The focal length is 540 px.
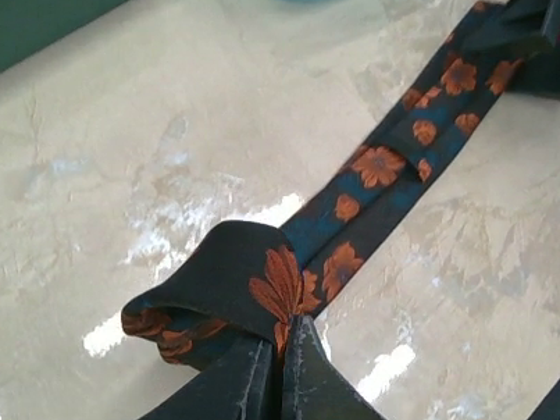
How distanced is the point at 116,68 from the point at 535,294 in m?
0.372

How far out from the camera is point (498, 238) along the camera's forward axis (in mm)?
440

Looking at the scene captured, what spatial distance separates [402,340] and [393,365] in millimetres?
20

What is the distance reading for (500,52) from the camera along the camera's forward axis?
0.420m

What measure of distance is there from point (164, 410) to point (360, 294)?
0.320m

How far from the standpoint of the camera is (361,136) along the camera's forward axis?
439mm

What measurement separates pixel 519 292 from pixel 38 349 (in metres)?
0.353

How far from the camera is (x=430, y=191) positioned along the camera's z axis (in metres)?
0.438

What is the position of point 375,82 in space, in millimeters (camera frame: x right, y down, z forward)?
(82, -108, 462)

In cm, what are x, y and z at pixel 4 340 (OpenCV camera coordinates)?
(-16.2, 7.7, 32.4)

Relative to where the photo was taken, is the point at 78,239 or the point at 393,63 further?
the point at 393,63

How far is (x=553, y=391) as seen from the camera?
1.325 ft

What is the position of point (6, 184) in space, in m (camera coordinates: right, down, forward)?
(-0.174, -0.016, 0.356)

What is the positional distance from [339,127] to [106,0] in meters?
0.195

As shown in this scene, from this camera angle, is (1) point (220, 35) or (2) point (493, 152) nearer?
(1) point (220, 35)

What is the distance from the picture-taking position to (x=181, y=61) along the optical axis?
0.420m

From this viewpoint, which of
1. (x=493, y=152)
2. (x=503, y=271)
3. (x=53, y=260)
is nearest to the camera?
(x=53, y=260)

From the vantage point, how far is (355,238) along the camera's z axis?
0.396 metres

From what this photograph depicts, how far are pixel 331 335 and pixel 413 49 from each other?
0.271 m

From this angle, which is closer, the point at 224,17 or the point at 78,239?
the point at 78,239

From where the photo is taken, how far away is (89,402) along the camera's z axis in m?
0.323

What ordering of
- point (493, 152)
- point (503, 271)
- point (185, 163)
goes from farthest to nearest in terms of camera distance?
point (493, 152) → point (503, 271) → point (185, 163)

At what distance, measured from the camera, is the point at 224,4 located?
0.449 m
